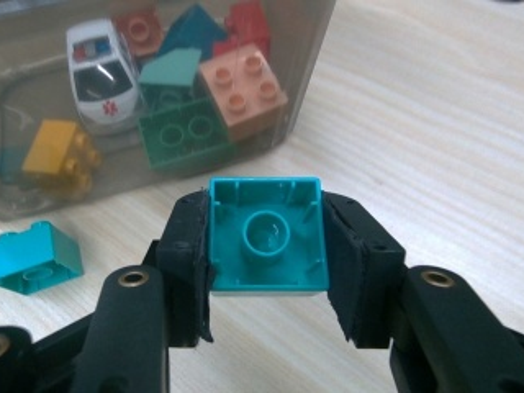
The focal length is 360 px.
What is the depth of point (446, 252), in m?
0.184
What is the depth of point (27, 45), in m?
0.099
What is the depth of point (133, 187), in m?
0.205
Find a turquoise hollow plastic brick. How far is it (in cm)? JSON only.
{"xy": [33, 261], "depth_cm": 16.1}
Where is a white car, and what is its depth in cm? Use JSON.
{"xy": [102, 69], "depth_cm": 11.7}
